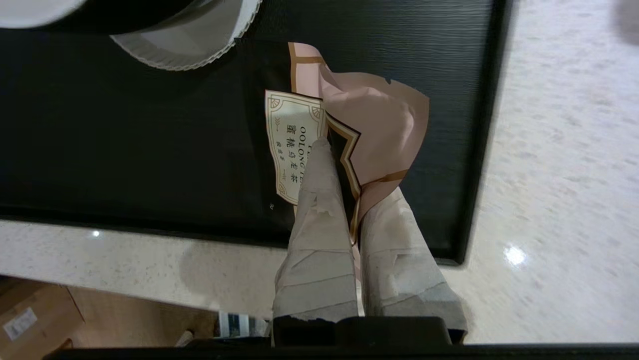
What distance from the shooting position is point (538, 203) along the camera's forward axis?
0.172 m

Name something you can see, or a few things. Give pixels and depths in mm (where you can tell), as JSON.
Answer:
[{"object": "black kettle tray", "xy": [99, 150], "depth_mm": 217}, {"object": "pink-beige tea sachet", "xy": [359, 130]}]

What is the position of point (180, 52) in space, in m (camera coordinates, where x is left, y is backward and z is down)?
(0.076, -0.172, -0.069)

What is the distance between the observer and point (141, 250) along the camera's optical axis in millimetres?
245

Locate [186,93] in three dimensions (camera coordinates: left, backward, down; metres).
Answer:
(0.080, -0.189, -0.052)

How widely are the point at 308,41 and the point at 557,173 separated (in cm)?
14.6

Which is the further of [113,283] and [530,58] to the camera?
[113,283]

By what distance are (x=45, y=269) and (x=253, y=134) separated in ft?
0.789

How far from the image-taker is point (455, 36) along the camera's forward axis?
0.150 metres

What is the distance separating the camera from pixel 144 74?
7.51 inches

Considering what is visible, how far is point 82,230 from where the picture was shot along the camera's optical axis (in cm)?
25.1

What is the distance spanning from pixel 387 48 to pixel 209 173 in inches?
5.07

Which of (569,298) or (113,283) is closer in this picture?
(569,298)

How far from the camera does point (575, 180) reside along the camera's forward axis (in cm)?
16.5

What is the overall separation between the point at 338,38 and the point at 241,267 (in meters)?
0.164

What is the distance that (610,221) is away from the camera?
0.550ft

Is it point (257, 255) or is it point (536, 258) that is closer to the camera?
point (536, 258)

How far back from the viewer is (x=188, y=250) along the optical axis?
23.6cm
